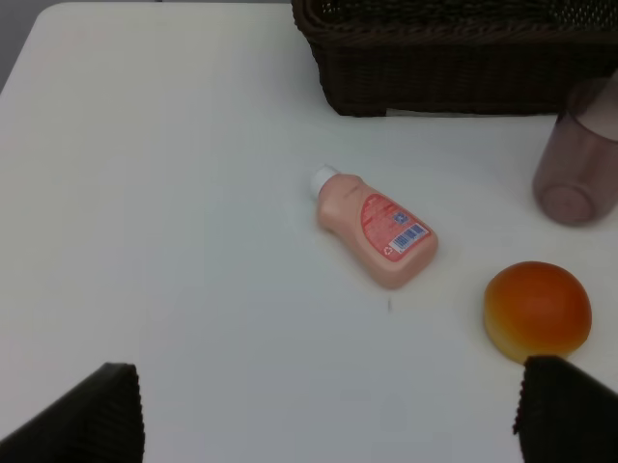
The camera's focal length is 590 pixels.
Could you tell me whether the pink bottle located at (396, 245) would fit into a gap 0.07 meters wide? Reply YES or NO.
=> YES
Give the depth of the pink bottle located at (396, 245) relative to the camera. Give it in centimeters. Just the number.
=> 40.6
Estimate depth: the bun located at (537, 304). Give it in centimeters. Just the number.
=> 36.5
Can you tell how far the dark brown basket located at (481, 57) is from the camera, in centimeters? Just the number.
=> 46.6
